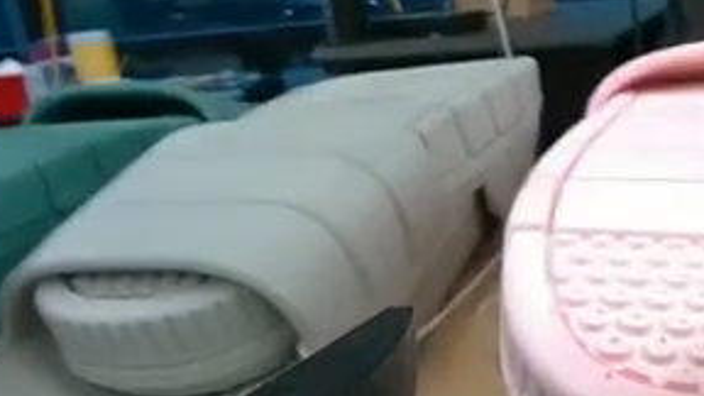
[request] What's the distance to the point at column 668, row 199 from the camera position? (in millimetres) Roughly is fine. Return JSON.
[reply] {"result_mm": 172}
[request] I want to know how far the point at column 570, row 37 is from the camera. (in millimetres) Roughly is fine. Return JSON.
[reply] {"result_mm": 1133}
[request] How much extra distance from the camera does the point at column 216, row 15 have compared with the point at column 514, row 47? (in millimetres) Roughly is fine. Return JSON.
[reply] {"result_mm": 2644}
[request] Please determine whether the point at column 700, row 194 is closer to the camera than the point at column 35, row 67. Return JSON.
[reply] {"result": true}
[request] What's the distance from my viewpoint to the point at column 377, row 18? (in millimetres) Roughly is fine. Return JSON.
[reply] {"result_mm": 1388}
